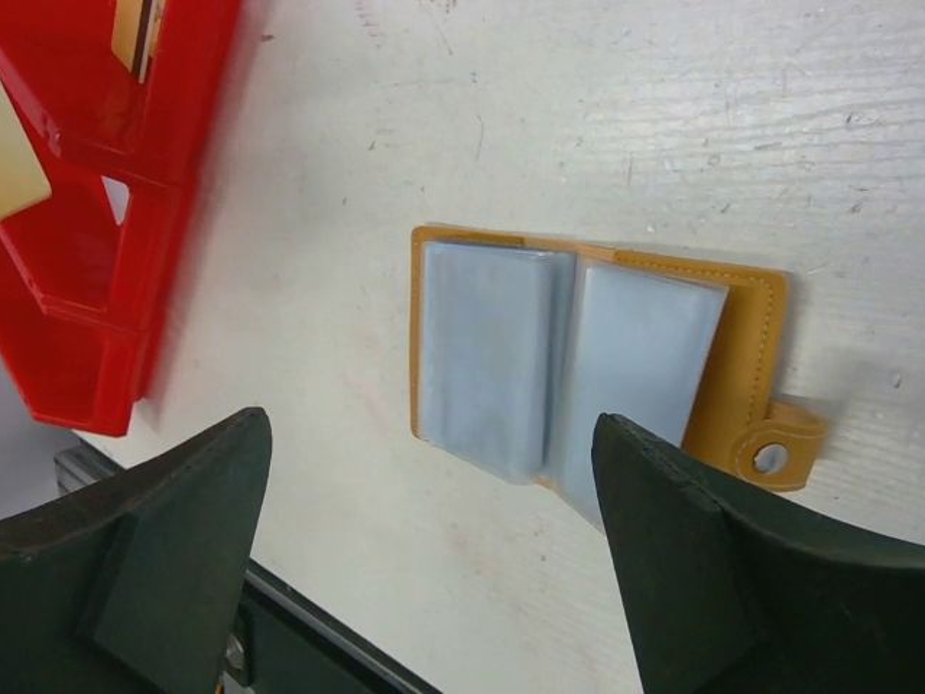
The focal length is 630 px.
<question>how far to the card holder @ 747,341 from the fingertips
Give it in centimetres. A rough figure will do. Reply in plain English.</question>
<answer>The gap is 11 centimeters.</answer>
